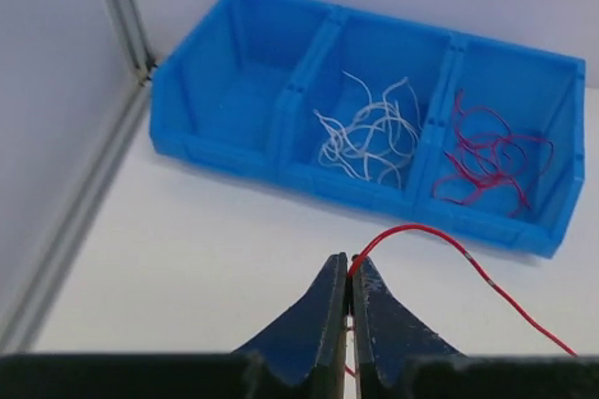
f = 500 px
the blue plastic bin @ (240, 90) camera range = 70.0 cm.
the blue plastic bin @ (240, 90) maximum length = 45.7 cm.
